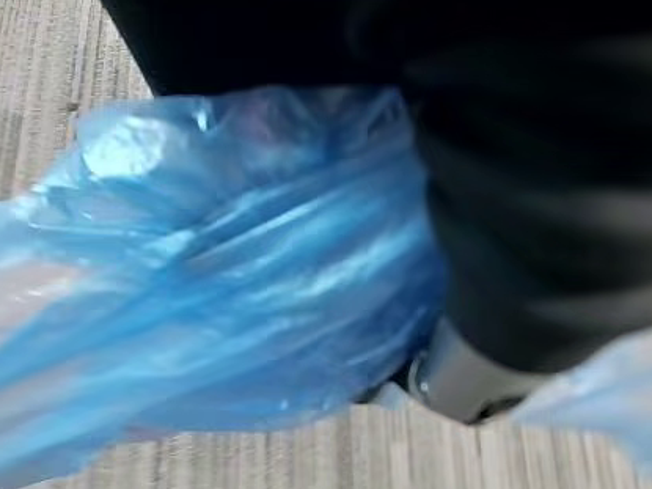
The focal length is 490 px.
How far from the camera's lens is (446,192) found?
0.226 feet

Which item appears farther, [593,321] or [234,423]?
[234,423]

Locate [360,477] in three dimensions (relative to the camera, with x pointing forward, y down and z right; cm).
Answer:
(64.1, 32.1, 4.6)

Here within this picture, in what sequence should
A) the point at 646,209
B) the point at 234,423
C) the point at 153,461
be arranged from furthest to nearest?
the point at 153,461
the point at 234,423
the point at 646,209

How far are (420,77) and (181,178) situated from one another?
0.225 ft

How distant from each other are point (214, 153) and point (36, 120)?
67.2cm

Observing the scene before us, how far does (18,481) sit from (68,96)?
683 millimetres

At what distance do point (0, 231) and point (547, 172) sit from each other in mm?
124

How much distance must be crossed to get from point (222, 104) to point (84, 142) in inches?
1.48

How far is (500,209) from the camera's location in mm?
61

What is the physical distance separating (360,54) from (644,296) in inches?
1.93

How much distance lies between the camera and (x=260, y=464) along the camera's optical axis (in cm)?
58.5

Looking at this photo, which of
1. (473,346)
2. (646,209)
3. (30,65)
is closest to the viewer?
(646,209)

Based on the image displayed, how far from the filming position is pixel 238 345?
11.0 cm

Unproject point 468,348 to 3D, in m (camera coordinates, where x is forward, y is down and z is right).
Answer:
(0.085, 0.019, 0.026)

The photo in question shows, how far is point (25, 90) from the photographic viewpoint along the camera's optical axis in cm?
69.6

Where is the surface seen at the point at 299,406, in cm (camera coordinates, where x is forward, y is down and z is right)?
(12.1, 4.1, -0.7)

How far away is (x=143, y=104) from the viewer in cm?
12.6

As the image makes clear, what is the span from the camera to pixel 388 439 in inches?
26.76

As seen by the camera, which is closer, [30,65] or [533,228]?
[533,228]

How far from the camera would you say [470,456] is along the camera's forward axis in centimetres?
74.7

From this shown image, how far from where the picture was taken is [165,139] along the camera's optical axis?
0.120m

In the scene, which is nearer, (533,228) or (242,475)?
(533,228)
